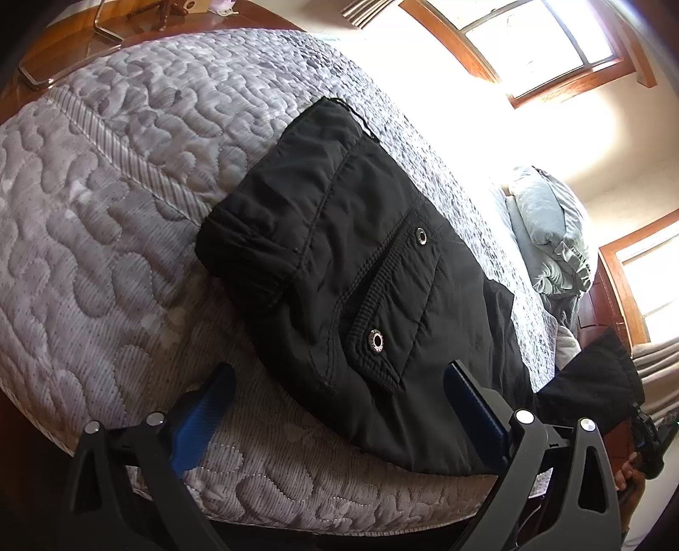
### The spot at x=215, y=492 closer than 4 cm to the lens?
no

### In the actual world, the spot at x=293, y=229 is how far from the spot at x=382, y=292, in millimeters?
around 64 mm

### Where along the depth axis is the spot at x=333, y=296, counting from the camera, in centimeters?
around 11.7 cm

